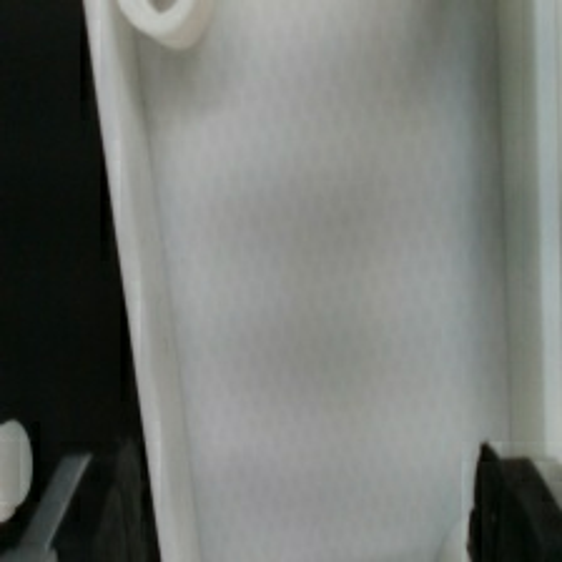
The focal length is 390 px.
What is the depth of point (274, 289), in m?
0.168
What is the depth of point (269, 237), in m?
0.166
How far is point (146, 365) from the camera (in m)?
0.148
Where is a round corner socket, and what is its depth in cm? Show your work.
Position in the image: (179, 26)
Edge pixels: (134, 25), (206, 25)
Size in pixels = 206 − 134 = 72 px
Real size ≈ 2.7 cm
Depth = focal length × real size ÷ size in pixels = 390 × 2.7 ÷ 72 = 14.6 cm
